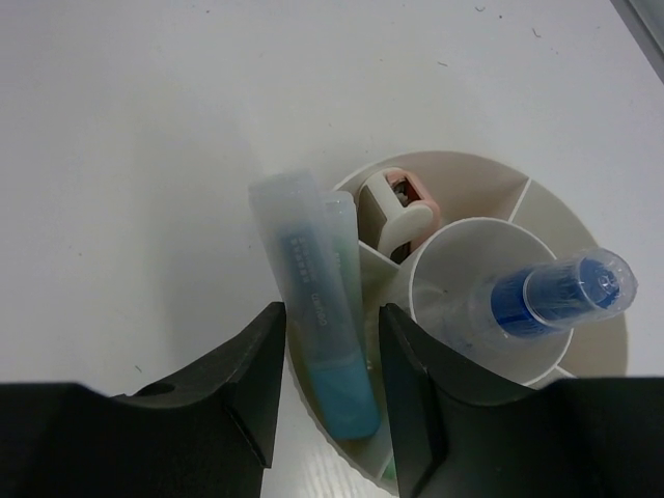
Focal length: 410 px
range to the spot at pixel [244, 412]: 0.08 m
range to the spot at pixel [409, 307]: 0.14 m
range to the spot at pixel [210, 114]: 0.28 m
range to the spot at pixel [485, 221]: 0.15 m
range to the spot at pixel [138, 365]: 0.23 m
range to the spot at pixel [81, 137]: 0.26 m
